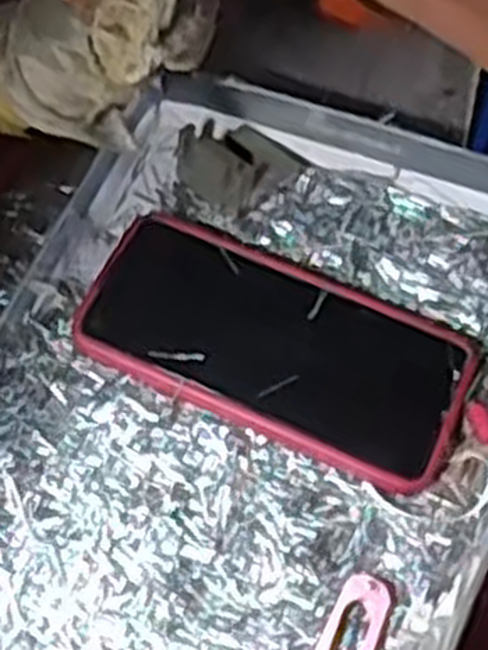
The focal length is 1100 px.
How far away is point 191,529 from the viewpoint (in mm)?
429

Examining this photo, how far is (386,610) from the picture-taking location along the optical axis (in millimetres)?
420

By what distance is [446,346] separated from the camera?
47.3cm

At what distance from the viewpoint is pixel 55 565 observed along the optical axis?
1.347 ft

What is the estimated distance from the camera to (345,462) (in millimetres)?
444

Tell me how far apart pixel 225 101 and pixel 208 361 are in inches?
5.67

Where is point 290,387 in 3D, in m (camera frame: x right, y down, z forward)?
(0.019, 0.026, 0.455)

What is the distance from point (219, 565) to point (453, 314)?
15.9cm

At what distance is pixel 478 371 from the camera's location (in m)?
0.477

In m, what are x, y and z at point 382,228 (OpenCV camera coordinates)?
(0.064, -0.045, 0.520)

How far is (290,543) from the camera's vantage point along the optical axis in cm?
43.4

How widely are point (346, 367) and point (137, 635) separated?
0.461 feet

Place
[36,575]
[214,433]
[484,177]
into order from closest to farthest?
1. [36,575]
2. [214,433]
3. [484,177]

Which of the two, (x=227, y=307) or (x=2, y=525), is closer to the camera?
(x=2, y=525)

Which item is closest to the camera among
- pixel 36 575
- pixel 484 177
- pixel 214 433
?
pixel 36 575

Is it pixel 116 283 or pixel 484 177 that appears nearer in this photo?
pixel 116 283

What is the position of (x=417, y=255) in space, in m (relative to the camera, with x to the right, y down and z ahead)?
(0.079, -0.031, 0.515)

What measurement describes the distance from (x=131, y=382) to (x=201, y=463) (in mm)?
45

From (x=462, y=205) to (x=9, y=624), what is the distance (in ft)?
0.918

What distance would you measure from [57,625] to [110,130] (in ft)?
0.609

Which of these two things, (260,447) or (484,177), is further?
(484,177)

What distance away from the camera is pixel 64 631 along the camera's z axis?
40.6 cm

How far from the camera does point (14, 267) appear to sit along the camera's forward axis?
1.660 ft
